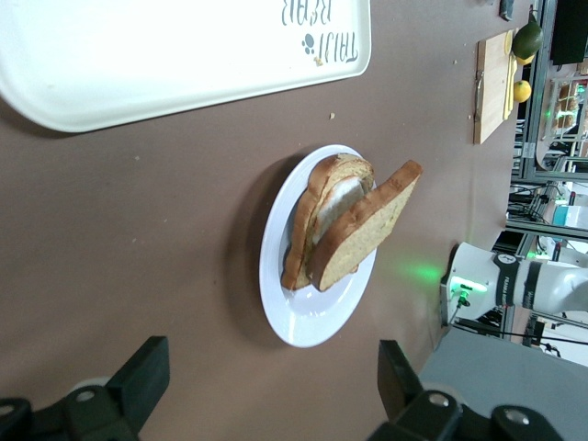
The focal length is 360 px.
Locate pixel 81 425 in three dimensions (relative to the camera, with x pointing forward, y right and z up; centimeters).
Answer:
(9.2, -5.6, -5.3)

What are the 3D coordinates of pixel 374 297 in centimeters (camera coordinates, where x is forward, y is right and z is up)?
(57.7, 12.5, -11.8)

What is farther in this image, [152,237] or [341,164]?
[341,164]

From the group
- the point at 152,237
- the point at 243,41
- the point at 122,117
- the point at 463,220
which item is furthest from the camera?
the point at 463,220

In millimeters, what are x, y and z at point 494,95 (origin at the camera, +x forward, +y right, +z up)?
(933, 523, 342)

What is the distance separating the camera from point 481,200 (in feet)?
3.527

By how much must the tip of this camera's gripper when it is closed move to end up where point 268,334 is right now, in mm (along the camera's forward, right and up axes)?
(218, -20, -56)

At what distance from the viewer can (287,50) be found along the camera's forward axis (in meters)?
0.334

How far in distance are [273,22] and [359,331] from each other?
43.5cm

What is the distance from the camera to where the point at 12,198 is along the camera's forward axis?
0.193m

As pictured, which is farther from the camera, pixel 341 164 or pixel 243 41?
pixel 341 164

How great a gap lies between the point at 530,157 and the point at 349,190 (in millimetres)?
2048

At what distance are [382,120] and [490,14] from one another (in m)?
0.586

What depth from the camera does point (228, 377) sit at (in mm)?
343

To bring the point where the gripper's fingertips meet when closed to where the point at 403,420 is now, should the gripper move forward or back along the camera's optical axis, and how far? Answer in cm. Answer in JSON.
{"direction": "back", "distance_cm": 7.0}

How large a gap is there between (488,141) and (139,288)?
3.458ft

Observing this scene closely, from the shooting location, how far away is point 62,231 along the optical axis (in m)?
0.214

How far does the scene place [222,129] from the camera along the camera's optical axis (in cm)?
29.4

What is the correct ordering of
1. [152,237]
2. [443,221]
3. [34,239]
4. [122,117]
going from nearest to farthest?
[34,239] → [122,117] → [152,237] → [443,221]

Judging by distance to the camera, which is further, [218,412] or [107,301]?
[218,412]

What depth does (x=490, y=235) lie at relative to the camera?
124.3 centimetres

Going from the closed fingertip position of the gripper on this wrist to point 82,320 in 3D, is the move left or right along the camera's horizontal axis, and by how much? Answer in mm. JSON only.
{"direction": "left", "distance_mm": 130}

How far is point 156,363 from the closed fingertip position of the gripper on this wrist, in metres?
0.052

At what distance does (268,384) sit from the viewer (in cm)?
39.4

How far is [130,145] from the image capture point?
0.238 metres

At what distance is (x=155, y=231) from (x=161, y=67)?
115mm

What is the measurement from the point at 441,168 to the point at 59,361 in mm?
709
